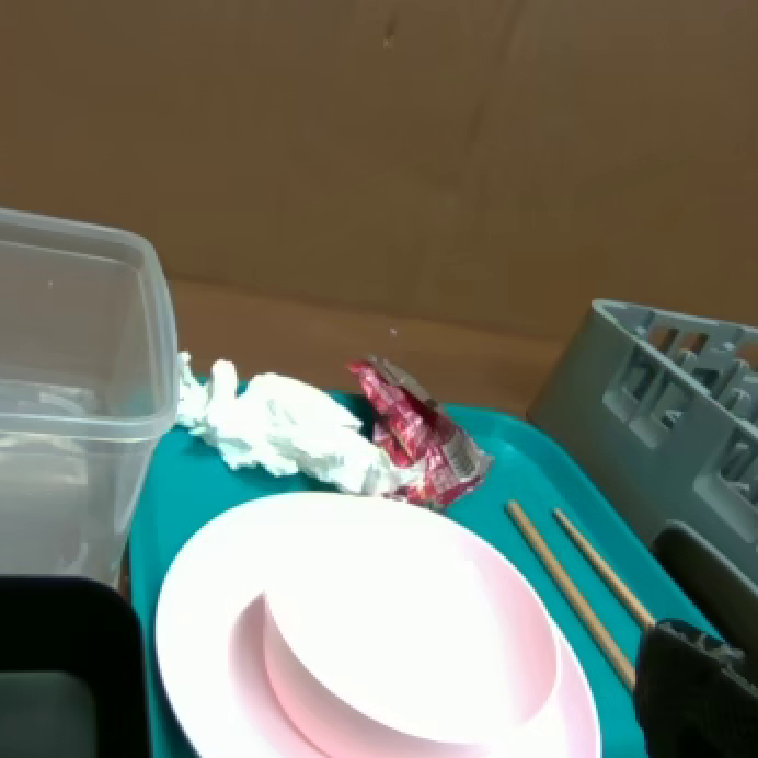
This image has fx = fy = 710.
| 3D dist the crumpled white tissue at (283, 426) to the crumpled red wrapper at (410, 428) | 7.7 cm |
